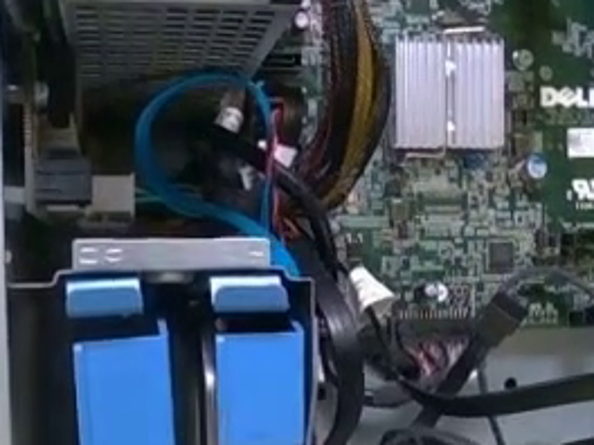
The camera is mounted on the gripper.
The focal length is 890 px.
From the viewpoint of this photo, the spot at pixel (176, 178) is 11 inches away.
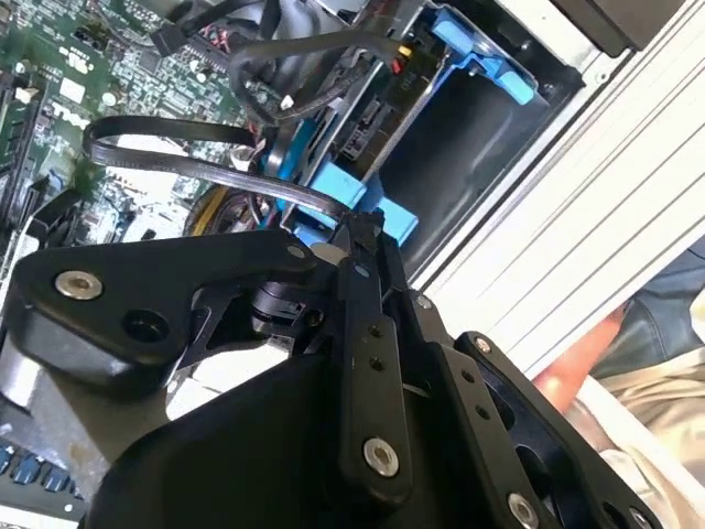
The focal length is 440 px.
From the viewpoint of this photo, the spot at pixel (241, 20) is 11 inches away.
